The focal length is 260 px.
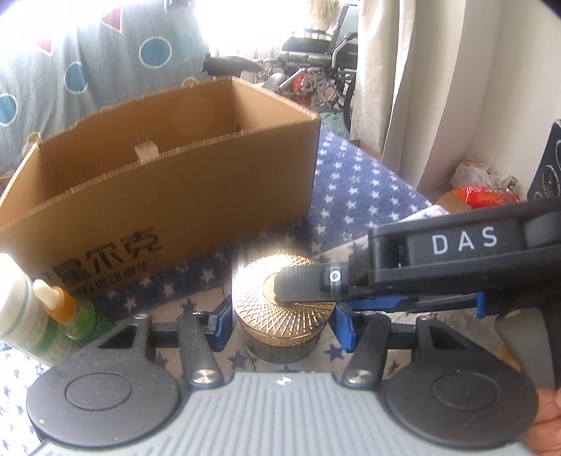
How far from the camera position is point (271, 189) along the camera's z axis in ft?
0.800

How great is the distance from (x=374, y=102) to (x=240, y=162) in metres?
1.133

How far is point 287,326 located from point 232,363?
9.2 cm

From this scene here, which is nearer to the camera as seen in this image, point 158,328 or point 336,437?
point 336,437

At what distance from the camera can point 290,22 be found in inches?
61.89

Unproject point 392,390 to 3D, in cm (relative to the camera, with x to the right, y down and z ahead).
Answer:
(2.8, 3.8, 5.3)

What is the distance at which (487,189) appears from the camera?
89.6cm

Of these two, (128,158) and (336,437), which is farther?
(128,158)

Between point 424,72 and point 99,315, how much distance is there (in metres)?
1.236

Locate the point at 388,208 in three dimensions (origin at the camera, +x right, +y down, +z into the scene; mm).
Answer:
(136, -37, 312)

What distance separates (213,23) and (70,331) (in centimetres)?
203.8

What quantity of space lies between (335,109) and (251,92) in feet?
4.283

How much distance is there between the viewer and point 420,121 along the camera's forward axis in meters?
0.987

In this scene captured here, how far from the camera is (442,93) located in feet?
2.750

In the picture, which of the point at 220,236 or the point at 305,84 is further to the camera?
the point at 305,84

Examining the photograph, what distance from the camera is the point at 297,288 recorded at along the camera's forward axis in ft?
0.380

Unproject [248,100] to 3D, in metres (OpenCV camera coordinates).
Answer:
(-0.044, -0.184, 0.315)

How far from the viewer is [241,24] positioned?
1.450 meters

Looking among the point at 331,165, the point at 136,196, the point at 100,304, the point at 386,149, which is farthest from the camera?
the point at 386,149

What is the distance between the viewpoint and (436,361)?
0.061m

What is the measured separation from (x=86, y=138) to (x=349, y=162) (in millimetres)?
404

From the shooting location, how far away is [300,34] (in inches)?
54.91

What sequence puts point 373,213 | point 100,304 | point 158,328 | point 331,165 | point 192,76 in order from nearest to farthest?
point 158,328 → point 100,304 → point 373,213 → point 331,165 → point 192,76
